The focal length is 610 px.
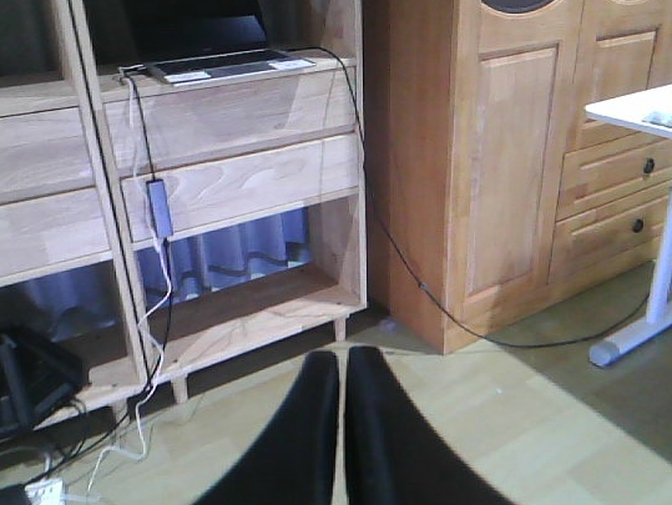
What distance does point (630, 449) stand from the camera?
1.343 meters

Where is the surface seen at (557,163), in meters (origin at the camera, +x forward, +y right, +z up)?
(1.613, 0.582, 0.232)

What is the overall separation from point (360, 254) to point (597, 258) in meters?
0.787

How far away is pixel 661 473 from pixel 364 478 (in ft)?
4.710

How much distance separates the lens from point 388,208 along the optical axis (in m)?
1.673

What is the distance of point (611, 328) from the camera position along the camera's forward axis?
5.740ft

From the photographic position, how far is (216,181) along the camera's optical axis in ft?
4.289

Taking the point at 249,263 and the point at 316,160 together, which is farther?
the point at 249,263

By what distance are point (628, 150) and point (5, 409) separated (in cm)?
169.9

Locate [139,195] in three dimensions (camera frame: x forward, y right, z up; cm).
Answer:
(123.5, -39.2, 11.4)

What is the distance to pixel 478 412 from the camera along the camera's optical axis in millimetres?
1465

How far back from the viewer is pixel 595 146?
5.505 feet

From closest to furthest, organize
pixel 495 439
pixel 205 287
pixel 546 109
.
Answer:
pixel 495 439 → pixel 546 109 → pixel 205 287

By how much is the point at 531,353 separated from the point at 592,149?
579 mm

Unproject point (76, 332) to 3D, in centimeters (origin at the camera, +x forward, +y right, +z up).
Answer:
(161.1, -66.7, -20.5)

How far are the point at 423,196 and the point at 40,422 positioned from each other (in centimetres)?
98.2

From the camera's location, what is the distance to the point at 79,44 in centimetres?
108.2

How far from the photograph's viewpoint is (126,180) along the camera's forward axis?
1215 mm

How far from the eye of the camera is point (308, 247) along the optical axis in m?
1.928

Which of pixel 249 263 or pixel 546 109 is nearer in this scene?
pixel 546 109

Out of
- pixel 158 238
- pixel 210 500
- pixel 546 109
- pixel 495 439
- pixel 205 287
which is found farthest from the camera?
pixel 205 287

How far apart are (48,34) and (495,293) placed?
126.5cm

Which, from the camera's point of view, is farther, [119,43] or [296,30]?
[296,30]
